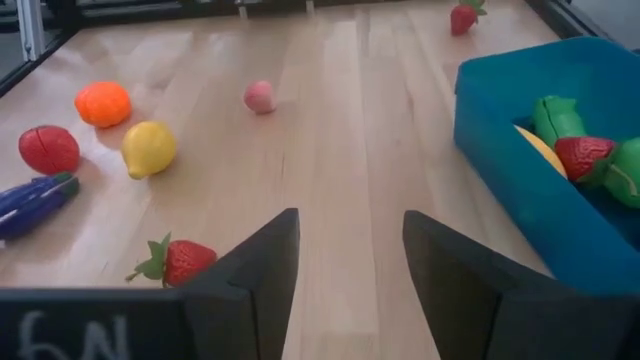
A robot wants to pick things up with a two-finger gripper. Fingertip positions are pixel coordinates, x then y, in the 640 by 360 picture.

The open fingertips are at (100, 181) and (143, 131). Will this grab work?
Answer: No

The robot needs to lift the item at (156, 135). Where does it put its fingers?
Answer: [[118, 180], [190, 142]]

